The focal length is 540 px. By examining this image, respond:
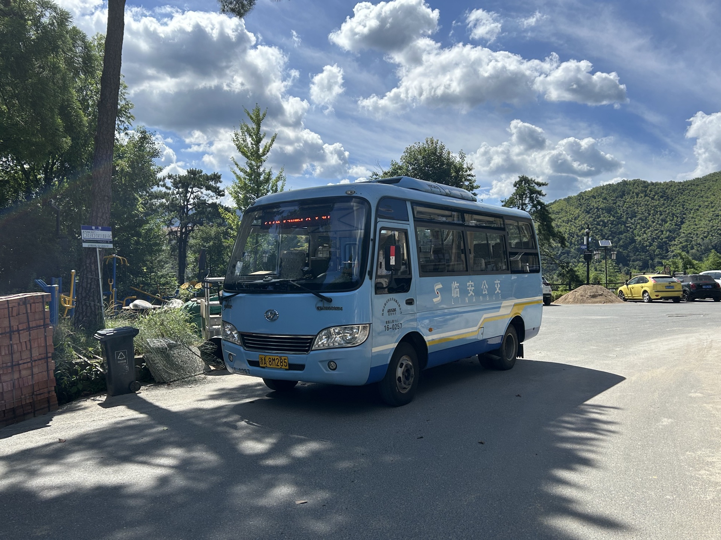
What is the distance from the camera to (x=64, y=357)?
812 centimetres

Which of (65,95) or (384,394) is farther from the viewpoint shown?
(65,95)

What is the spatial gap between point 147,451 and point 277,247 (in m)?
2.86

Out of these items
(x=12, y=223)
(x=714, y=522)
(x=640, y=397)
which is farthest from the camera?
(x=12, y=223)

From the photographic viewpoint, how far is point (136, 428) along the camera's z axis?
6.09 metres

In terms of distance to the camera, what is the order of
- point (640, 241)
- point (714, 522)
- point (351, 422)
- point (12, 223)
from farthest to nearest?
1. point (640, 241)
2. point (12, 223)
3. point (351, 422)
4. point (714, 522)

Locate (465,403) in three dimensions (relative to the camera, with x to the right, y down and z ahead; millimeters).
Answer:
(1385, 1760, 7121)

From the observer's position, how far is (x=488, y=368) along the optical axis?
982 centimetres

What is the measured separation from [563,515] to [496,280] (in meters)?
5.76

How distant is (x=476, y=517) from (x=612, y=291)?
123ft

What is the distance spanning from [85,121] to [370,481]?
15205 mm

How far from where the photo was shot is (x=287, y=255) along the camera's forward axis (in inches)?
270

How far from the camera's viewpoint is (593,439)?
18.2ft

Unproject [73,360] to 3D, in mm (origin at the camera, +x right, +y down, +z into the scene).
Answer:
(-4388, 1386, 8281)

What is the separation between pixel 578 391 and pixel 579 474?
3.49 meters

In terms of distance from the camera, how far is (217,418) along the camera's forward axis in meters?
6.41

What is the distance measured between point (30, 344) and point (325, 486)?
4716 mm

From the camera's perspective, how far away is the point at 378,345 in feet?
20.9

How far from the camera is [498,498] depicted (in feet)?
13.4

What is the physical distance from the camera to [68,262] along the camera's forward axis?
30.0 m

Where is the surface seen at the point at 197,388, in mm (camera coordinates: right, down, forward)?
(-2513, 1840, 8359)

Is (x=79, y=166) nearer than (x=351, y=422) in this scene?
No

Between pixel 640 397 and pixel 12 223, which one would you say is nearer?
pixel 640 397
